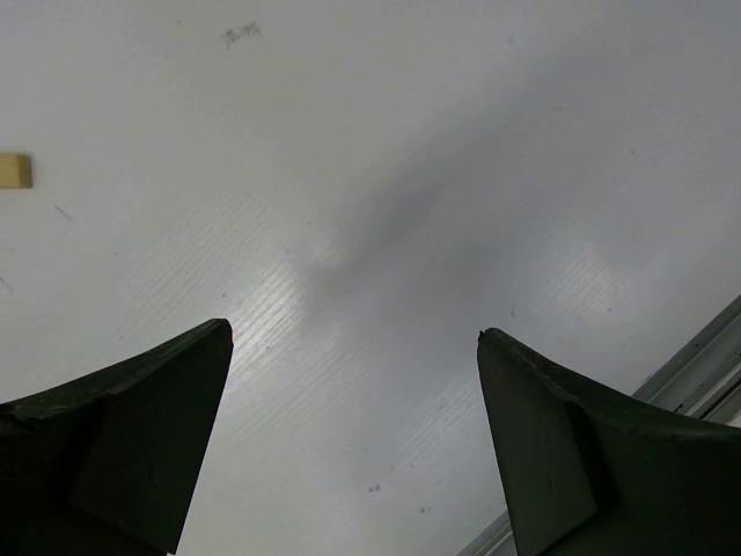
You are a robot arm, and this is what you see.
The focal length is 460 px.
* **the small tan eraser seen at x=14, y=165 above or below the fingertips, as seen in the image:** above
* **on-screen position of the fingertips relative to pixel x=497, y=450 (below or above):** above
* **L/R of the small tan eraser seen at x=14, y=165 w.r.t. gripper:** left
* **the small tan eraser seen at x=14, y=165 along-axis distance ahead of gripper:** 17 centimetres
